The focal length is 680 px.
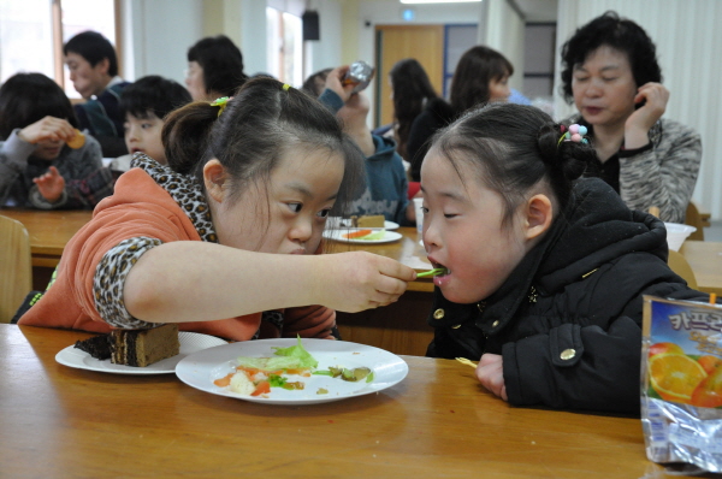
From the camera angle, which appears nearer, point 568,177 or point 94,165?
point 568,177

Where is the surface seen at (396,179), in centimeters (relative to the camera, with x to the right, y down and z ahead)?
(16, -26, 298)

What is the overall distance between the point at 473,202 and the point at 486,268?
0.11 metres

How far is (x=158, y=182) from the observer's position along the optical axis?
3.92ft

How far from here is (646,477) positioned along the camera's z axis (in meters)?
0.68

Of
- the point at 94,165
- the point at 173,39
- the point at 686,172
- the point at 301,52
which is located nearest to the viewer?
the point at 686,172

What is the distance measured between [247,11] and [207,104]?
717 cm

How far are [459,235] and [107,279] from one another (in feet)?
1.74

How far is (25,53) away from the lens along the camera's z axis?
5.15 m

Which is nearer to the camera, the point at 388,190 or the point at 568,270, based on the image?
the point at 568,270

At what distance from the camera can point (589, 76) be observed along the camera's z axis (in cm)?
262

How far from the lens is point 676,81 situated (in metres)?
6.66

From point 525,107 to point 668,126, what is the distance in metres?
1.77

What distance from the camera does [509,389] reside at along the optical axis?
87cm

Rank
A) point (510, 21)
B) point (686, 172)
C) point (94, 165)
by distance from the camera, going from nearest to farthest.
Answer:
point (686, 172), point (94, 165), point (510, 21)

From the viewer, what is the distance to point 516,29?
30.3ft

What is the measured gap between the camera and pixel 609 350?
882 mm

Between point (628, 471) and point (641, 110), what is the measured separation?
6.80ft

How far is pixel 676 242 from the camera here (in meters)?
1.95

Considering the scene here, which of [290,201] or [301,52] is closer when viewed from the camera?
[290,201]

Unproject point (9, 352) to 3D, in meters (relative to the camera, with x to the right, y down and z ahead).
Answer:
(-0.53, 0.17, 1.03)

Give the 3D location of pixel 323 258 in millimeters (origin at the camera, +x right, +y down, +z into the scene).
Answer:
(-53, 26, 952)

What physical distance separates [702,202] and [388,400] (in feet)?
22.3
